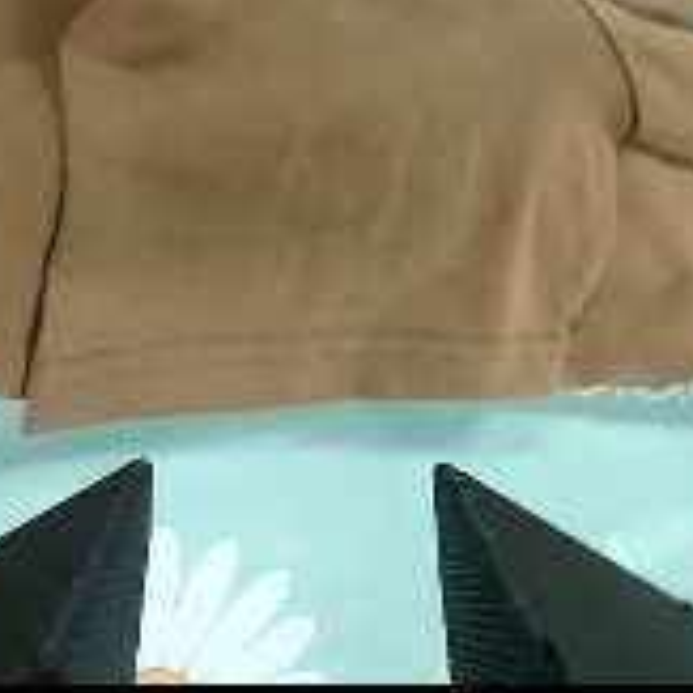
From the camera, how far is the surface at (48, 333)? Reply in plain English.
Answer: The surface at (48, 333) lies at roughly 0.267 meters from the camera.
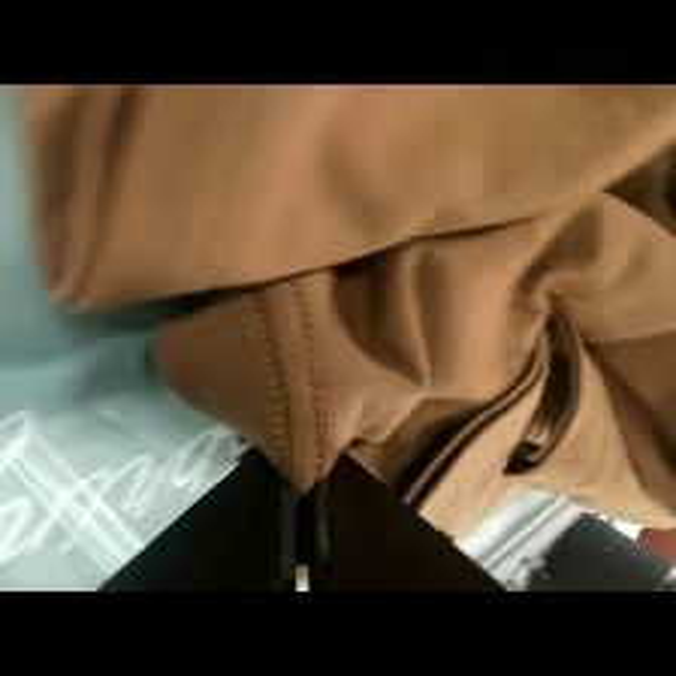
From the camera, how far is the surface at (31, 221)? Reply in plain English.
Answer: The surface at (31, 221) lies at roughly 0.120 meters from the camera.
